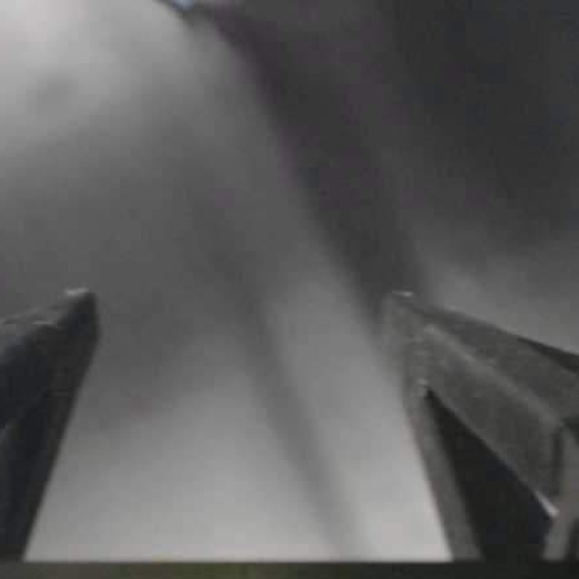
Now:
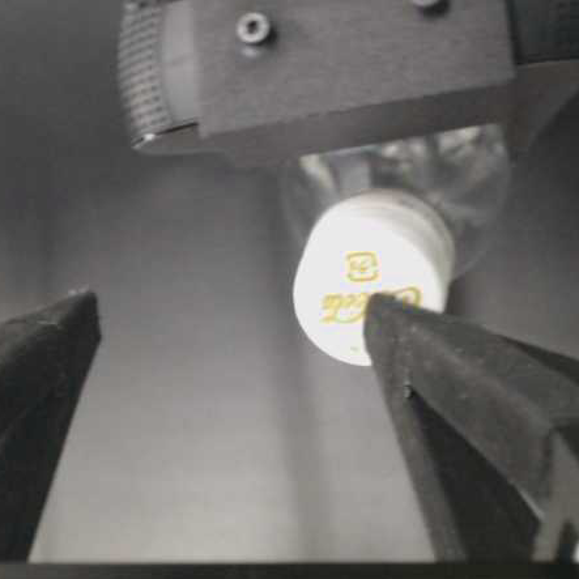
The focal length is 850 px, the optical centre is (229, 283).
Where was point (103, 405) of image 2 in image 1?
hidden
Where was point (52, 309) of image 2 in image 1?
on the gripper
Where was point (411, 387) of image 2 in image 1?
on the gripper
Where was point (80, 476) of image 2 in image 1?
hidden
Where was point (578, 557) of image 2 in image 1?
on the gripper
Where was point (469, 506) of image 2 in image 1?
on the gripper
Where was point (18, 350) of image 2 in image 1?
on the gripper
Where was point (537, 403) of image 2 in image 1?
on the gripper
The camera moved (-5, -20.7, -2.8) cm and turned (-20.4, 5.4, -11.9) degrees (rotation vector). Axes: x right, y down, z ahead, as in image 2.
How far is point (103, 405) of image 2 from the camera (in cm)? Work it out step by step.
Same point in image 1: hidden, so can't triangulate
Depth by eye ≈ 41.1 cm
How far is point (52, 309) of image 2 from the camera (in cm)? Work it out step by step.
Same point in image 1: it moves with the camera, so can't triangulate
Depth by eye ≈ 13.9 cm
